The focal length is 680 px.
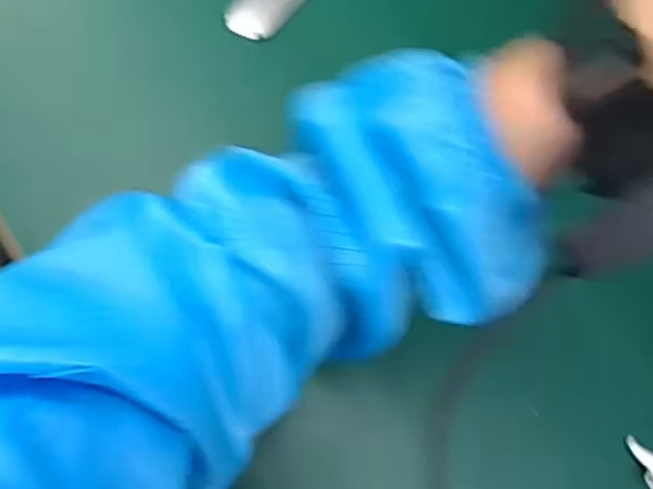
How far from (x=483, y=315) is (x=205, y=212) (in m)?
0.113

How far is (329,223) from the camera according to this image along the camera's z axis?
0.246 metres

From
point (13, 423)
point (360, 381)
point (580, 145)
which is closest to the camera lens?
point (13, 423)

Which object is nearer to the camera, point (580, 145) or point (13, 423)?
point (13, 423)

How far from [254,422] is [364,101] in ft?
0.420

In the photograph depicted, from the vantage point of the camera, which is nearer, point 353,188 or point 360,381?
point 353,188

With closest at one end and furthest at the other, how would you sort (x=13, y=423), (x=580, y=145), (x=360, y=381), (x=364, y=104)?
(x=13, y=423) < (x=580, y=145) < (x=364, y=104) < (x=360, y=381)

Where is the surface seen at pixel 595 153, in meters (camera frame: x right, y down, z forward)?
(0.083, -0.027, 0.217)

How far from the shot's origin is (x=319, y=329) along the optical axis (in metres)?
0.269

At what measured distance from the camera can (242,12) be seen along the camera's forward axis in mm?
416

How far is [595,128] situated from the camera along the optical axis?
0.216 m

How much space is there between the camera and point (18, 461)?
6.61 inches

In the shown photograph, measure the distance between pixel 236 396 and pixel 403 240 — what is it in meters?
0.086

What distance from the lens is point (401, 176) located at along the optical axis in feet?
0.762

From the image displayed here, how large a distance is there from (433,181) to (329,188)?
0.038m

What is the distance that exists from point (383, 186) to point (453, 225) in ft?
0.089

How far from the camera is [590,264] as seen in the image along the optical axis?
0.225 m

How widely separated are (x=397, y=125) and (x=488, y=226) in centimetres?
4.6

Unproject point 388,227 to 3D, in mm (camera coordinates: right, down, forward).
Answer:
(21, -5, 234)

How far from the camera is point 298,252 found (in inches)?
9.96

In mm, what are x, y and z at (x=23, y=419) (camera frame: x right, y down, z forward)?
(-83, 48, 178)

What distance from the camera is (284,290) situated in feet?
0.849
